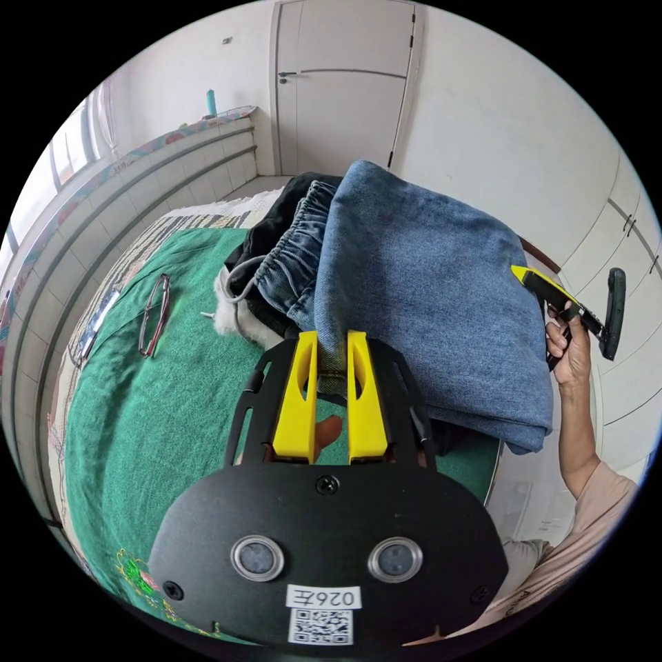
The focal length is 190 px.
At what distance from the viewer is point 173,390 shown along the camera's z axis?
0.688 feet

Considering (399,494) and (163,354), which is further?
(163,354)

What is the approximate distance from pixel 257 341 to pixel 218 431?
12.2 centimetres

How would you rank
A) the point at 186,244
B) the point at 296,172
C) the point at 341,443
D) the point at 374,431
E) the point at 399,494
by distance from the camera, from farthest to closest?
the point at 296,172 → the point at 186,244 → the point at 341,443 → the point at 374,431 → the point at 399,494

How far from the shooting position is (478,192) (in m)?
1.273

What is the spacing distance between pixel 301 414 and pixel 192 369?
236mm

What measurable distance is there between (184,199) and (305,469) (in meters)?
1.841

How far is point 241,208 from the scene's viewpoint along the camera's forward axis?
15.77 inches

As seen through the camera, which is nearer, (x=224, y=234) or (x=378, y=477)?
(x=378, y=477)

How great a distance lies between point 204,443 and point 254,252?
23.8 cm

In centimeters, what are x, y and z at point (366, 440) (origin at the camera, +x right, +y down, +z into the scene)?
(1.2, 3.8, 6.5)

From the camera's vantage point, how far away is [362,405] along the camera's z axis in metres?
0.078

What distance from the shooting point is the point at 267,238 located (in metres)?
0.215

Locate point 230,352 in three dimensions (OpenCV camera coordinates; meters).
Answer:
(-0.137, 0.020, 0.237)

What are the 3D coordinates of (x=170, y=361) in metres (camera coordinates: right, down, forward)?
(-0.244, 0.036, 0.229)

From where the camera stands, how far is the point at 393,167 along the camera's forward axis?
1392 mm

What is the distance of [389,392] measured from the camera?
83mm

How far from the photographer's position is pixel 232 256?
21.4 cm

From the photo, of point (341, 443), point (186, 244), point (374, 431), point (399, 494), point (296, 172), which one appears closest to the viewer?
point (399, 494)

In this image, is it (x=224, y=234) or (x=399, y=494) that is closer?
(x=399, y=494)

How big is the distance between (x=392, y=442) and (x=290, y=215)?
0.934 feet

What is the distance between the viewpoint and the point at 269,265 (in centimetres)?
16.5

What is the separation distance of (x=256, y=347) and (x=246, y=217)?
32.9 cm
